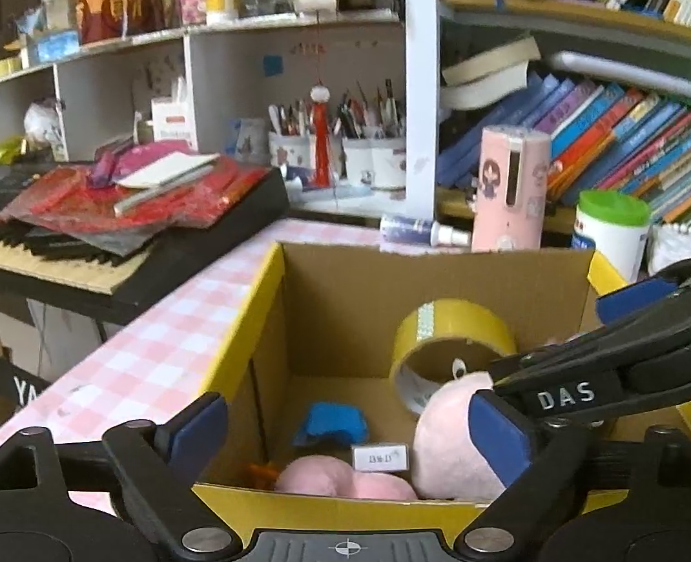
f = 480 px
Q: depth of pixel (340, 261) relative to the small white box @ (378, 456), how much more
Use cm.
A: 8.9 centimeters
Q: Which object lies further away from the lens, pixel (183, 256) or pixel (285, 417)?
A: pixel (183, 256)
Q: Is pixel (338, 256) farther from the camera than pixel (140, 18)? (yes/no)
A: no
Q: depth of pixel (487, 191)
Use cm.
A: 53.8 centimeters
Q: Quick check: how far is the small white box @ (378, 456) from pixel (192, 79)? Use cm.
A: 74.6 centimeters
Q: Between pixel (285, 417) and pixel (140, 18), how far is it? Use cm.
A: 83.1 centimeters
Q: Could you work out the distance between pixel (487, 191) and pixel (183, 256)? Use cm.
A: 36.9 centimeters
